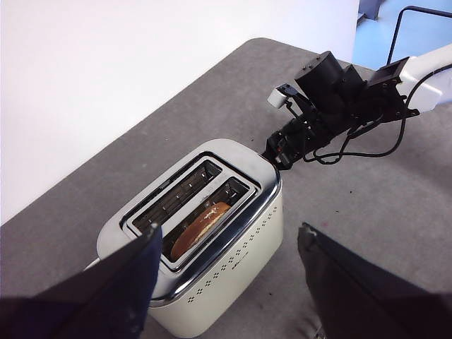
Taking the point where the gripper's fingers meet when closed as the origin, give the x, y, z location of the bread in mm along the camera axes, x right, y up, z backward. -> (-29, -35, -287)
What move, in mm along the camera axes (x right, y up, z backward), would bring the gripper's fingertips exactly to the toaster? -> (-38, -107, -244)
